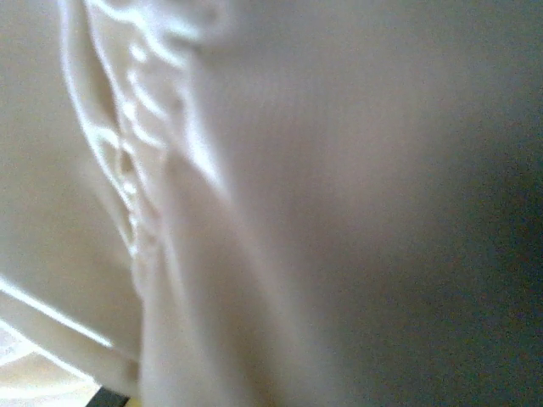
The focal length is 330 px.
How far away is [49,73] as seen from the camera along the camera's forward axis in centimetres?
16.2

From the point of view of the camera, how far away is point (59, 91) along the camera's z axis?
16.4cm
